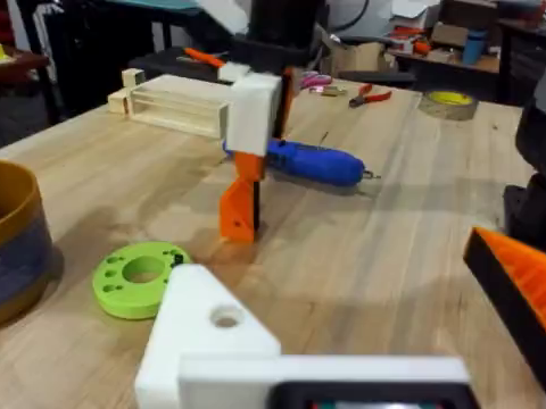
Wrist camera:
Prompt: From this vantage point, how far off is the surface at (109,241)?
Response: It's about 0.445m away.

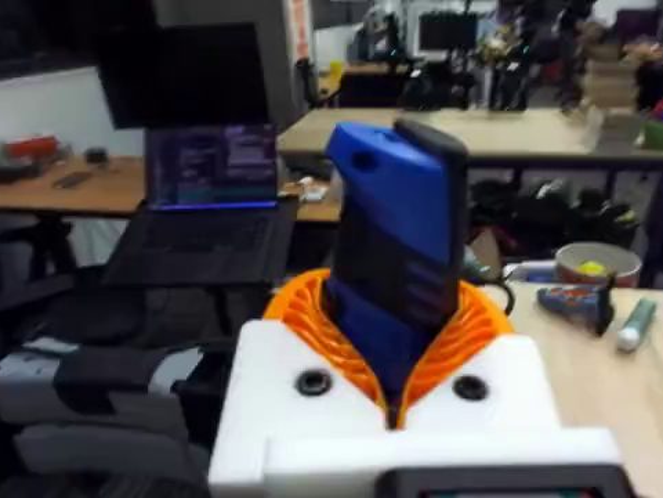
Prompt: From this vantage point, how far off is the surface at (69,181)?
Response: It's about 1.914m away.

